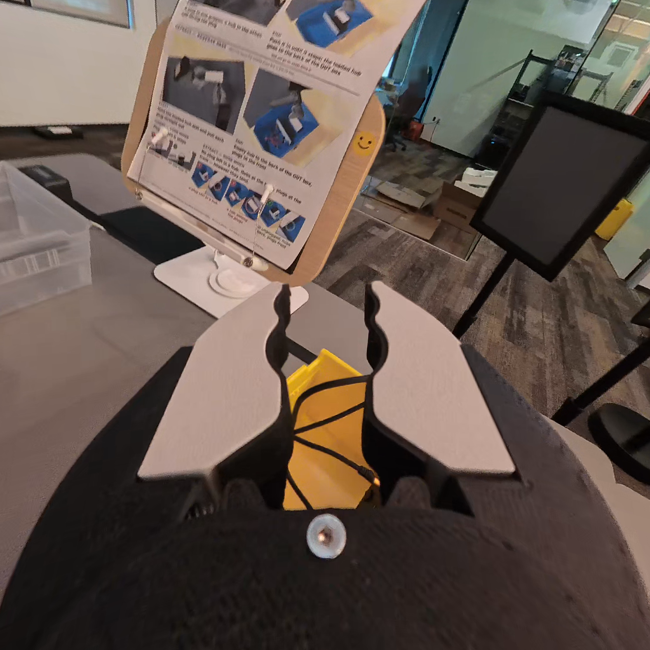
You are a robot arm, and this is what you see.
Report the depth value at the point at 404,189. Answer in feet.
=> 11.6 feet
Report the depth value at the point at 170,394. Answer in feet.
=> 0.3 feet
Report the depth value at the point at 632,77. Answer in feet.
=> 11.9 feet
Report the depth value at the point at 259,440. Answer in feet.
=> 0.2 feet
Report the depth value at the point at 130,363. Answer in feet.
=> 1.4 feet
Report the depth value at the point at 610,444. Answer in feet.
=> 4.8 feet
